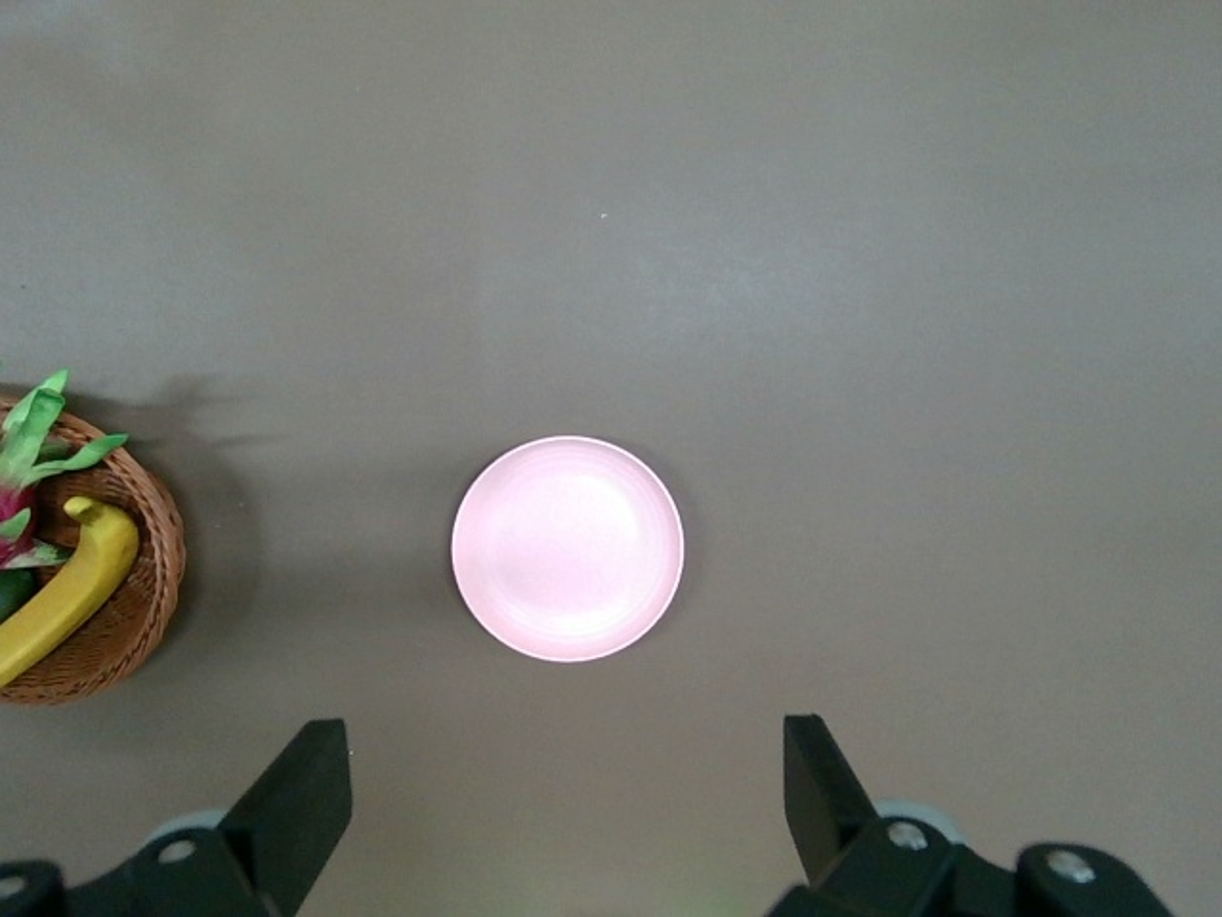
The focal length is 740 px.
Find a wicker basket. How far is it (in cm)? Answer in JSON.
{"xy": [121, 635], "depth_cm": 61.7}
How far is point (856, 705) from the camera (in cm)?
68.1
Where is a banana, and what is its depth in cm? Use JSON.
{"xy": [79, 591], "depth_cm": 58.5}
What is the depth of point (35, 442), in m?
0.535
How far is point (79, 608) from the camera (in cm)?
58.7
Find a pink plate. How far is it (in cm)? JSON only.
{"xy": [566, 549], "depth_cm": 64.4}
